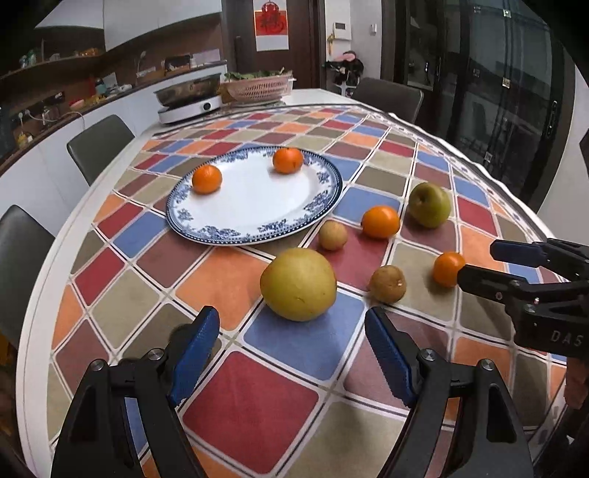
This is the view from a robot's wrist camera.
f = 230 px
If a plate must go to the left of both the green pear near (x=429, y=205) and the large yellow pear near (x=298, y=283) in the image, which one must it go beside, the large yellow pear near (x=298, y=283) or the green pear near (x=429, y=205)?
the large yellow pear
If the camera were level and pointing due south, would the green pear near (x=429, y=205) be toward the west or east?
west
